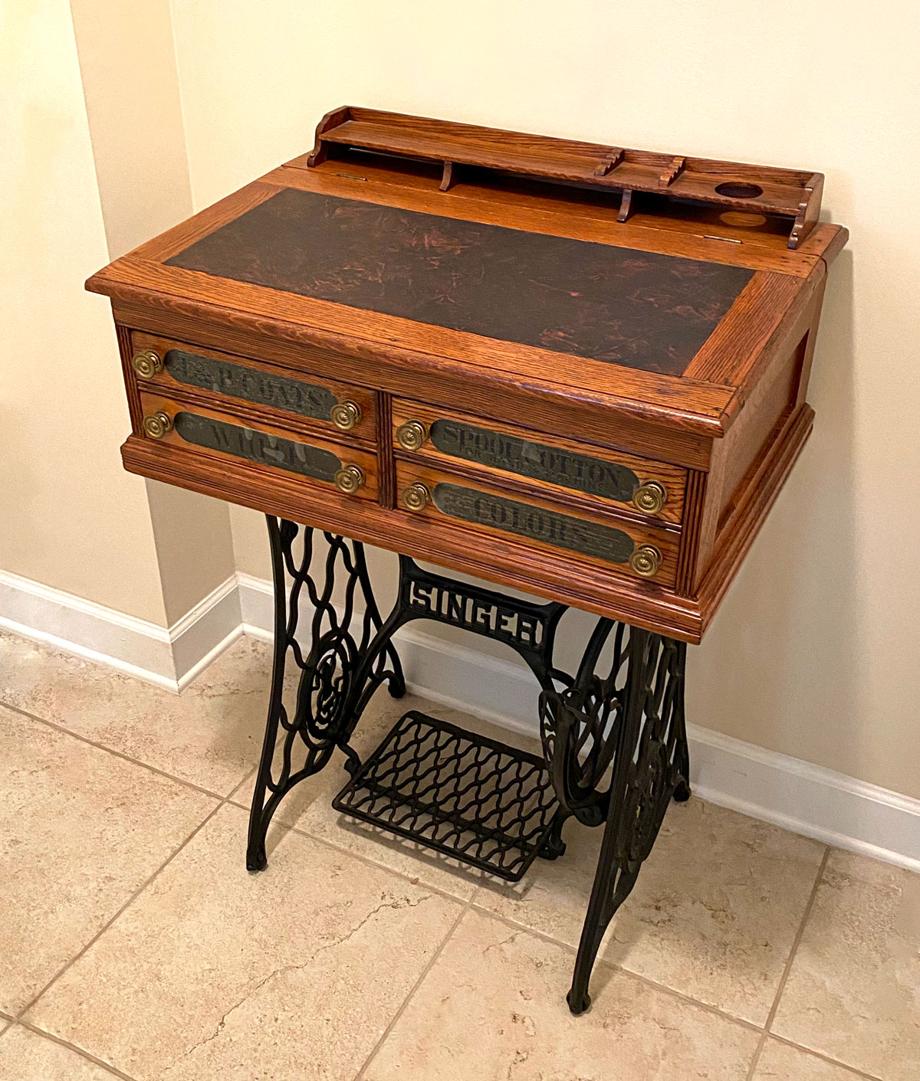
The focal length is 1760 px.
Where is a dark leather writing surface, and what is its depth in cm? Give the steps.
Position in the image: (475, 279)
Edges: (172, 257), (722, 313)
Apparent size = sqrt((722 - 172)^2 + (313 - 257)^2) = 553 px
True size: about 56.1 cm
Distance from the camera = focal length * true size / apparent size = 1760 * 56.1 / 553 = 178.5 cm
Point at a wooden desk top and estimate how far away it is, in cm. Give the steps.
Position in the image: (488, 352)
Edges: (88, 282), (802, 385)
Apparent size = sqrt((802 - 88)^2 + (385 - 282)^2) = 721 px
True size: about 72.7 cm
Distance from the camera = focal length * true size / apparent size = 1760 * 72.7 / 721 = 177.5 cm
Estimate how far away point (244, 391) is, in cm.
181.5
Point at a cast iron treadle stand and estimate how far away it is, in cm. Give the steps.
Position in the image: (576, 723)
Edges: (277, 633), (667, 805)
Apparent size = sqrt((667 - 277)^2 + (805 - 633)^2) = 426 px
True size: about 52.6 cm
Distance from the camera = focal length * true size / apparent size = 1760 * 52.6 / 426 = 217.3 cm
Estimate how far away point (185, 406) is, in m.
1.863
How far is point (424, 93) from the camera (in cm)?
204.7
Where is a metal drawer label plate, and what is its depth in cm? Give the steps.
Position in the image: (535, 460)
Edges: (431, 431), (636, 488)
Apparent size = sqrt((636 - 431)^2 + (488 - 431)^2) = 213 px
True size: about 20.5 cm
Distance from the camera = focal length * true size / apparent size = 1760 * 20.5 / 213 = 169.4 cm
